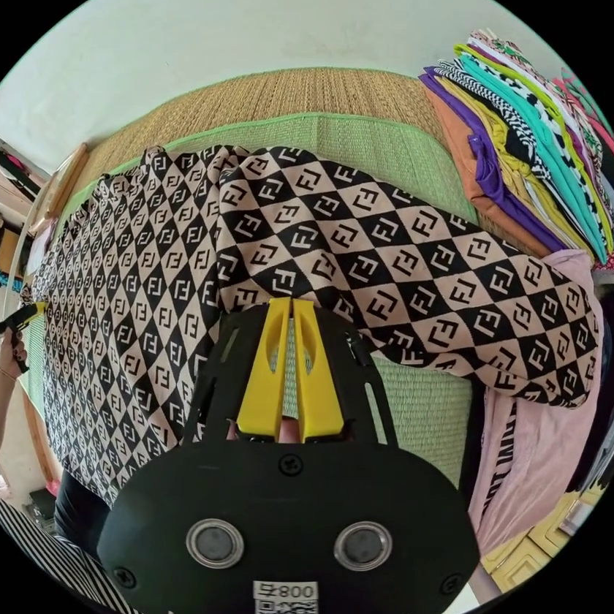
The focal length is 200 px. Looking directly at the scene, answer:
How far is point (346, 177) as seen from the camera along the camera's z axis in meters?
0.237

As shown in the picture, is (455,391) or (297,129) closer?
(455,391)

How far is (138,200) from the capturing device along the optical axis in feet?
0.943

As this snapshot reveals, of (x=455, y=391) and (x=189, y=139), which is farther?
(x=189, y=139)

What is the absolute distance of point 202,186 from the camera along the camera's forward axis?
25.9cm

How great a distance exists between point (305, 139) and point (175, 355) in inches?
14.75

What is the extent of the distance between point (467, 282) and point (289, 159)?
0.274m

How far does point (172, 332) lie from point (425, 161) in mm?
458

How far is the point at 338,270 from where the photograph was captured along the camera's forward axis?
228 mm

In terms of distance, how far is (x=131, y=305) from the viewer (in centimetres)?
24.4

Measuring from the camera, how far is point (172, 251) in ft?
0.828

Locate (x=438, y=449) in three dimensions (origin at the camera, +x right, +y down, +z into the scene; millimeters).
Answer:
(168, 175, 188)

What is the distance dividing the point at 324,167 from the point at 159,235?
0.271m

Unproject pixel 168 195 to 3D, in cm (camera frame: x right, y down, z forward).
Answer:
(-24.5, -20.2, 28.1)

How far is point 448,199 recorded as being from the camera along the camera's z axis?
240mm

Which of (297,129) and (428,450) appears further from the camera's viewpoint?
(297,129)

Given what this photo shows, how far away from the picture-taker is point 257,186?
242 mm

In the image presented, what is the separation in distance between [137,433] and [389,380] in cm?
36.9

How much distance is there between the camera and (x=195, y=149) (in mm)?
301

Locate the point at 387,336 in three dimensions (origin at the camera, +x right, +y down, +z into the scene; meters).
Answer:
(0.086, 0.031, 0.209)

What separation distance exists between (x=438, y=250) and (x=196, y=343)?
30.9 centimetres
